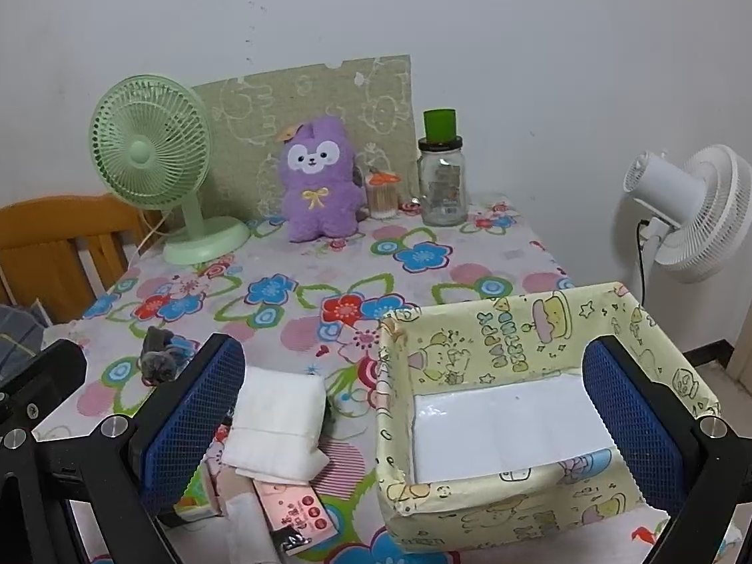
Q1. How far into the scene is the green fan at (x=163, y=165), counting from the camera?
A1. 52.5 cm

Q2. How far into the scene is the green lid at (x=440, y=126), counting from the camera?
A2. 63.2 cm

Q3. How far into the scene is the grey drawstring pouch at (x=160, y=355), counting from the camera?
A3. 35.0 cm

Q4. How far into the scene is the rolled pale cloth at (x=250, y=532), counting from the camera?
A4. 20.2 cm

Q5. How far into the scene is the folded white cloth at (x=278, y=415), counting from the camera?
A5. 26.8 cm

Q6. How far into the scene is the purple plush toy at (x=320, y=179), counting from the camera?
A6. 66.4 cm

